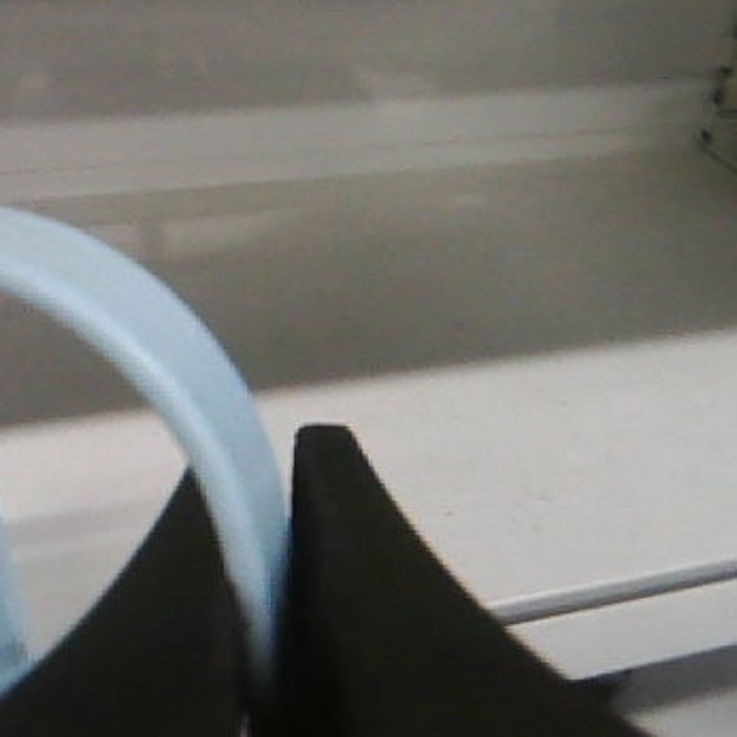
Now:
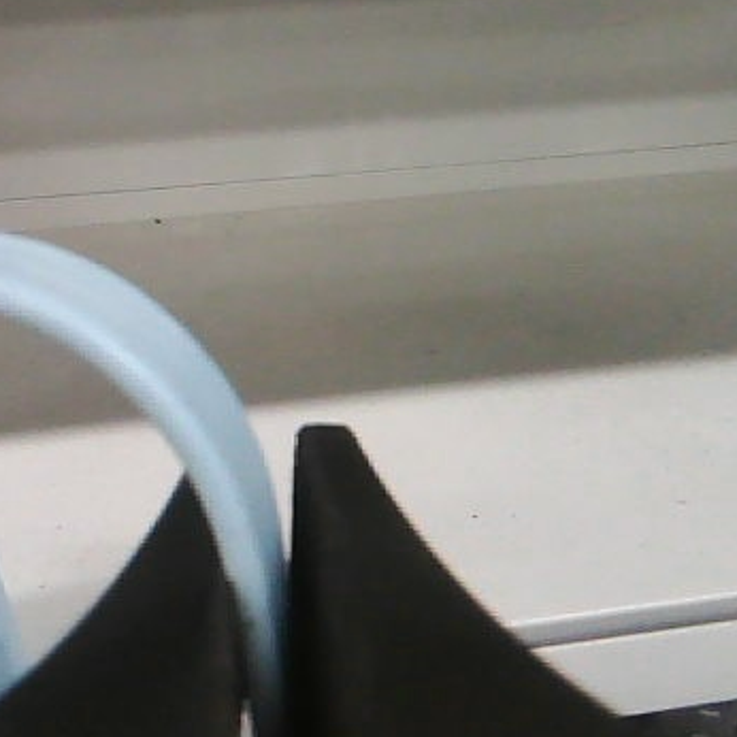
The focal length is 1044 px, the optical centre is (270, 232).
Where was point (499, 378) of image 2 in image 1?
[289, 384]
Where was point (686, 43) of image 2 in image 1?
[475, 45]
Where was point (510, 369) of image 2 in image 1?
[299, 375]
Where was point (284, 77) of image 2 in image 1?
[84, 69]
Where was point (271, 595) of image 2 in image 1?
on the gripper
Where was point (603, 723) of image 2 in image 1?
on the gripper
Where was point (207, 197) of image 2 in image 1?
[5, 187]
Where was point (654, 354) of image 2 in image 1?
[432, 356]
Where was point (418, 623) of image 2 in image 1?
on the gripper
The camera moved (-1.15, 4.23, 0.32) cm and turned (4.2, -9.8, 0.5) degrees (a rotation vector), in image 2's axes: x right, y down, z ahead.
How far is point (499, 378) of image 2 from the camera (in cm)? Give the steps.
In image 1: (289, 384)
Lens distortion: small
Corrected for the turn = (289, 384) rotated by (-4.2, 9.8, -0.5) degrees = (473, 466)
Parallax in y = 466 − 378 = 88 px
Pixels from centre = 466 − 232 = 234 px
Depth = (focal length × move down − pixels from centre × move ahead) ÷ parallax = (1044 × 4.23 − 234 × 0.32) ÷ 88 = (4416.12 − 74.88) ÷ 88 = 4341.24 ÷ 88 = 49.3 cm
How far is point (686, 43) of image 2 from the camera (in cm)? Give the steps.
In image 1: (475, 45)
Lens distortion: small
Corrected for the turn = (475, 45) rotated by (-4.2, 9.8, -0.5) degrees = (664, 113)
Parallax in y = 113 − 43 = 70 px
Pixels from centre = 113 − 232 = -119 px
Depth = (focal length × move down − pixels from centre × move ahead) ÷ parallax = (1044 × 4.23 − (-119) × 0.32) ÷ 70 = (4416.12 − (-38.08)) ÷ 70 = 4454.2 ÷ 70 = 63.6 cm
